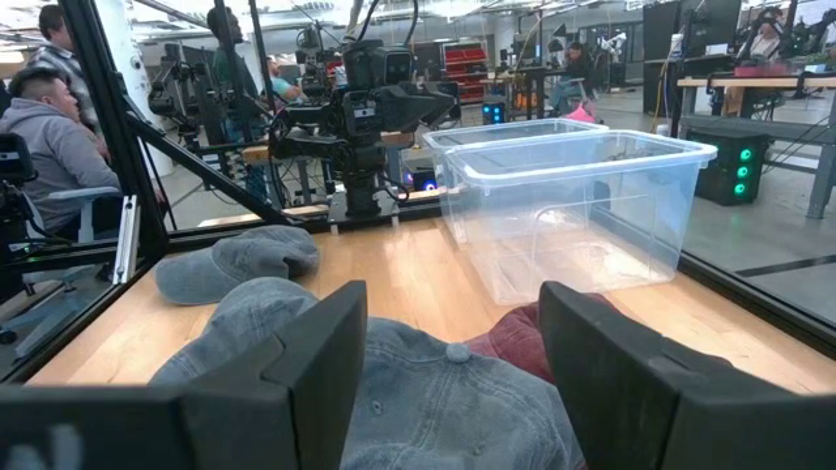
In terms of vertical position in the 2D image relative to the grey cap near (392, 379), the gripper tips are further up.
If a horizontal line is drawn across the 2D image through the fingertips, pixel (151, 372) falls below it.
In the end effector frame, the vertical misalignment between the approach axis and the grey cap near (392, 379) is 0.11 m down.
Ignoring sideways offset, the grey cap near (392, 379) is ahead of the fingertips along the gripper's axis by 0.11 m.
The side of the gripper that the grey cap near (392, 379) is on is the left.
